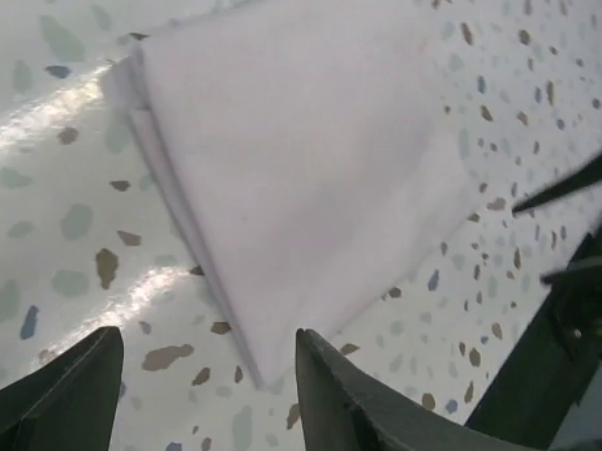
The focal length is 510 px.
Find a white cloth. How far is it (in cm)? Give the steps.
Position in the image: (300, 150)
Endpoints: (254, 2), (364, 306)
Apparent size = √((364 - 254)² + (306 - 2)²) = 323 px
Actual size ≈ 21.6 cm
Depth = focal length · actual size / apparent size = 510 · 21.6 / 323 = 34.1 cm
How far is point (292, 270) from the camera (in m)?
0.33
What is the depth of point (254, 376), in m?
0.31
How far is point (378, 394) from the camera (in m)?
0.09
